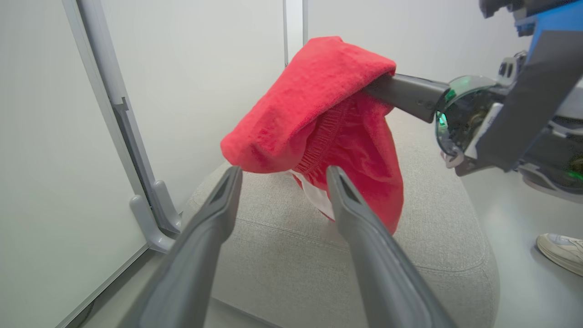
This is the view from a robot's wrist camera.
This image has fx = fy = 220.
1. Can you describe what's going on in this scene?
A robot arm reaching in from the right holds up a piece of red fabric over a rounded, light grey upholstered surface. Two dark gripper fingers extend in from the bottom of the view, pointing toward the fabric. Pale panels stand behind, and part of a shoe shows at the right edge.
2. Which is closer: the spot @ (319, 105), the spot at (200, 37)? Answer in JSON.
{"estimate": "spot @ (319, 105)"}
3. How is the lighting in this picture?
The scene is brightly and fairly evenly lit, with only soft shadows.
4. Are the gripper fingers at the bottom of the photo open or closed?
They are open.
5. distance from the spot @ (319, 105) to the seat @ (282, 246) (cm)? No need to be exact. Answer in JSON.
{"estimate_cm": 27}
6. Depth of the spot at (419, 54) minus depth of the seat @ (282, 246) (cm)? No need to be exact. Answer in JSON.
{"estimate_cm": 75}
